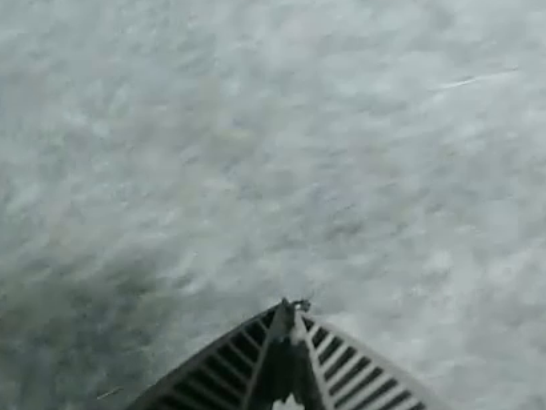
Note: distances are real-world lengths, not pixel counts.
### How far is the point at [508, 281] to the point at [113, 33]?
0.170 m

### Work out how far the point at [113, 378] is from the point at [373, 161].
0.112 m

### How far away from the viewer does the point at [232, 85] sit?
0.227 m

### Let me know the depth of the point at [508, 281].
0.195 m

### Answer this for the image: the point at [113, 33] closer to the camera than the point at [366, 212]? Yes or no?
No

